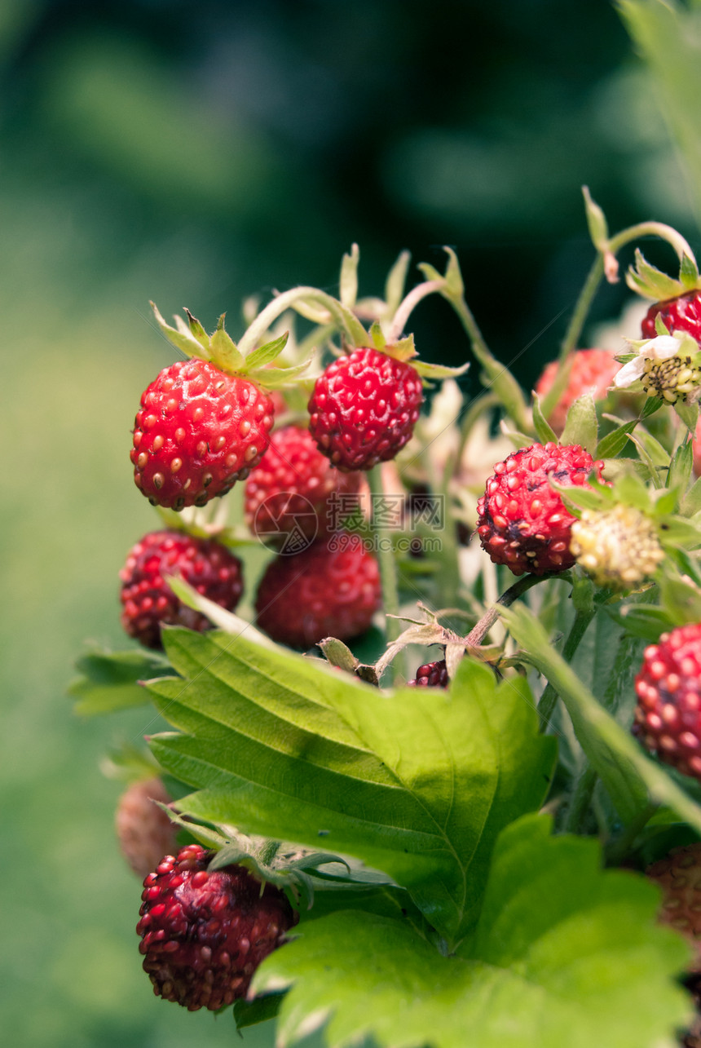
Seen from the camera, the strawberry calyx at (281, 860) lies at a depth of 4.6 in.
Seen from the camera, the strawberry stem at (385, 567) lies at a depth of 5.4 in.
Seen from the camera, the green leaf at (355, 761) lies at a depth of 4.3 in.
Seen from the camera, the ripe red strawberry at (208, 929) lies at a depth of 4.5 in.
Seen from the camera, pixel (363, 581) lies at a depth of 5.9 in.
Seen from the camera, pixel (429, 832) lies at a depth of 4.4 in.
